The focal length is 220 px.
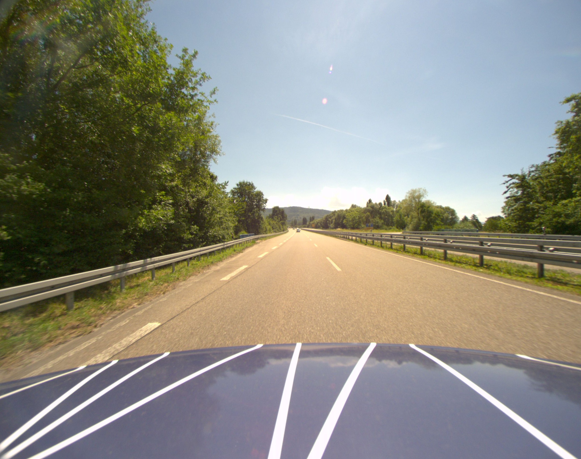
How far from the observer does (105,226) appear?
23.7 ft

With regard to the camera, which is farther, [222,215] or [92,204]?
[222,215]

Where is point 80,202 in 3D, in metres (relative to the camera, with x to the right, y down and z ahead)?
(-5.14, -0.65, 5.63)

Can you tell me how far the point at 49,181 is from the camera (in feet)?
19.0

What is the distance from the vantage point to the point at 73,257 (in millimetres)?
6250

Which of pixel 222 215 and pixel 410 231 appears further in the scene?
pixel 410 231

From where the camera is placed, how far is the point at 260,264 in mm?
10694

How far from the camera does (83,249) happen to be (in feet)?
20.5

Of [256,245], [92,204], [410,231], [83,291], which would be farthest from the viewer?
[410,231]

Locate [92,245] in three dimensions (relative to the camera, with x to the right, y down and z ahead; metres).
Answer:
(-5.83, 0.48, 6.75)

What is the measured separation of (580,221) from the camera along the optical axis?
16.2m

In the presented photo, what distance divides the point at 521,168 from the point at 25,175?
1516 inches

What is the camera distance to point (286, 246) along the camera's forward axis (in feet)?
73.5

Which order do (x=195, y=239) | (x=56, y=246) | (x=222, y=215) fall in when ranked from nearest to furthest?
(x=56, y=246) < (x=195, y=239) < (x=222, y=215)

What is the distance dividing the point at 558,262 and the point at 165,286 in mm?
10480

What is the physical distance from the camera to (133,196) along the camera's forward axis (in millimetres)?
7082

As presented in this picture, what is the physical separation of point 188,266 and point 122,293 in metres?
4.53

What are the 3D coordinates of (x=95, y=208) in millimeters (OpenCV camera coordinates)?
(-6126, -664, 7216)

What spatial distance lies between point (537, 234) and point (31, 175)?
3003cm

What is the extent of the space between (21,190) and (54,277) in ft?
6.49

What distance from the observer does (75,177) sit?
21.8 feet

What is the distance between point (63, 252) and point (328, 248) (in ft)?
48.1
